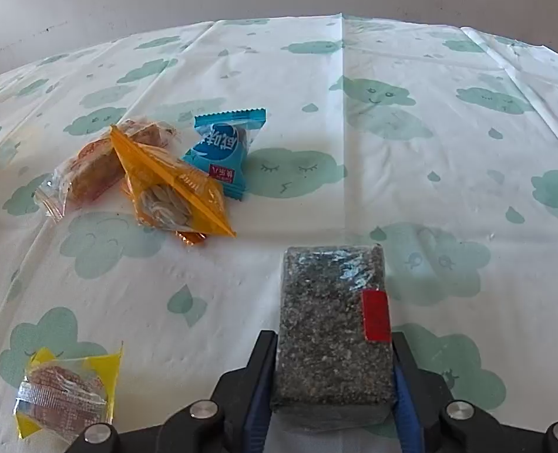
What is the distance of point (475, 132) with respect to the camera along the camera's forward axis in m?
0.219

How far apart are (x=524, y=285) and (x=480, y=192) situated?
0.206 feet

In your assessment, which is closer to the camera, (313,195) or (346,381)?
(346,381)

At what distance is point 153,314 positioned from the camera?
0.145 meters

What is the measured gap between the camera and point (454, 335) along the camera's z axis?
124 mm

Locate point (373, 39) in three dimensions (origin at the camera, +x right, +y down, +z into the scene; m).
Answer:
(0.100, -0.213, 0.359)

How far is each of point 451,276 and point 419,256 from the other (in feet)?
0.056

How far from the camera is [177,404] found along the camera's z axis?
117 mm

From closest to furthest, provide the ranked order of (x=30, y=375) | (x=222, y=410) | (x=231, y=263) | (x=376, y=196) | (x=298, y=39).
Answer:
(x=222, y=410) → (x=30, y=375) → (x=231, y=263) → (x=376, y=196) → (x=298, y=39)

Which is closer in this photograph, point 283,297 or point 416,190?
point 283,297

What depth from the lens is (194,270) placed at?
0.520 ft

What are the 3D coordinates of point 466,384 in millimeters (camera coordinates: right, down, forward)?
(67, 58, 110)

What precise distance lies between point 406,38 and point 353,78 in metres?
0.154

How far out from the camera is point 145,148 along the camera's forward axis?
0.142 metres

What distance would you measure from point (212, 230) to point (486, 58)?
36.3cm

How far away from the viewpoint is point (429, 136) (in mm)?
217

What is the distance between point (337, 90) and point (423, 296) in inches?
7.37

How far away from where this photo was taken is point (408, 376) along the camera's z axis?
8.9 cm

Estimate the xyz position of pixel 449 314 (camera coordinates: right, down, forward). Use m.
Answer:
(0.068, 0.035, 0.130)

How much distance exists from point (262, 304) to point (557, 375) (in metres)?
0.126

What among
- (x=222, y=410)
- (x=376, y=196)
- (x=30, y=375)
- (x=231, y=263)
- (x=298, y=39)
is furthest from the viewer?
(x=298, y=39)

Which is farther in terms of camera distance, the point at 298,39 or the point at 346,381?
the point at 298,39

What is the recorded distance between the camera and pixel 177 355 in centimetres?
13.1
